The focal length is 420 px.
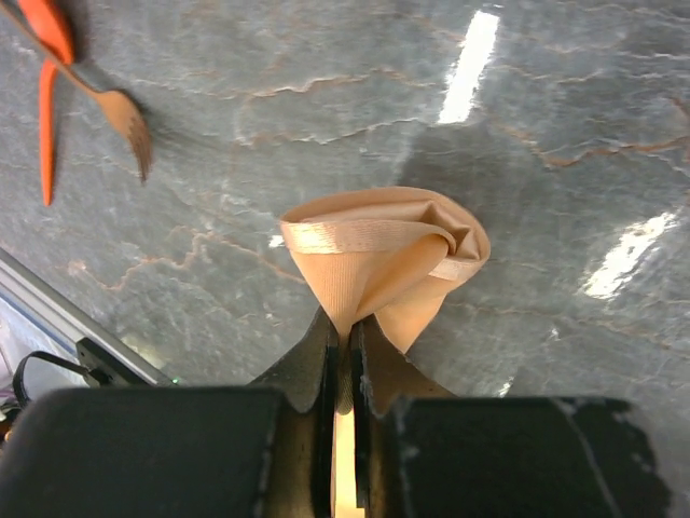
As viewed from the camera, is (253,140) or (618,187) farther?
(253,140)

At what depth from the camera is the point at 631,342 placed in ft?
0.499

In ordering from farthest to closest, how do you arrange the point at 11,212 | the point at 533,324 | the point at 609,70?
the point at 11,212
the point at 533,324
the point at 609,70

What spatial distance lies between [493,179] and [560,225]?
28mm

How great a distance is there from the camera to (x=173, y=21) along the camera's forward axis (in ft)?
0.620

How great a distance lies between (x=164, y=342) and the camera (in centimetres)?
33.4

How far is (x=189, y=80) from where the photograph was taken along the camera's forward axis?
20.0 centimetres

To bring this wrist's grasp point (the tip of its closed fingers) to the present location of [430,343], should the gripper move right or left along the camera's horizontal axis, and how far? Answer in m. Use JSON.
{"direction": "right", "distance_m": 0.039}

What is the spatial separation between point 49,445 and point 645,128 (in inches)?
5.95

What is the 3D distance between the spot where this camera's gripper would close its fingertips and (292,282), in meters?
0.084

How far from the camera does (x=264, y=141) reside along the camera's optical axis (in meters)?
0.194

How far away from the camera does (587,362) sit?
0.164 m

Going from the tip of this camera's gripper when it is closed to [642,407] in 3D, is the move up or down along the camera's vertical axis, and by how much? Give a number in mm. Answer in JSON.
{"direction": "down", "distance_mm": 38}

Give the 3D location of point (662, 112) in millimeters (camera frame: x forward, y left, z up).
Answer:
(119, -88, 42)

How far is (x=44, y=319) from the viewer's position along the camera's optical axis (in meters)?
0.448

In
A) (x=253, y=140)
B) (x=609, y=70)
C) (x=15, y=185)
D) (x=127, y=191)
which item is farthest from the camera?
(x=15, y=185)

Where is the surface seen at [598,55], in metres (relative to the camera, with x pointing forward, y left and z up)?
(0.120, -0.071, 0.059)

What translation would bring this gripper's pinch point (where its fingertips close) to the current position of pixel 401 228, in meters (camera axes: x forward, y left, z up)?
(-0.029, -0.016, 0.028)

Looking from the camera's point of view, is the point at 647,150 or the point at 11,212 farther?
the point at 11,212

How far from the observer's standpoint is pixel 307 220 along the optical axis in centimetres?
11.9

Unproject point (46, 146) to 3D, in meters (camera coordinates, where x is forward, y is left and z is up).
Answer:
(0.280, 0.204, 0.077)

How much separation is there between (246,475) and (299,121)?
0.552 feet

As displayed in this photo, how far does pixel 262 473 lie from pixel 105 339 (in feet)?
1.402

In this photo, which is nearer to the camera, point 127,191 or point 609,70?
point 609,70

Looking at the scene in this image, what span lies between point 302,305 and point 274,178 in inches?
2.81

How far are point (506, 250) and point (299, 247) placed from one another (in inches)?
3.31

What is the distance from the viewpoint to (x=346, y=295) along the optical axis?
0.390 ft
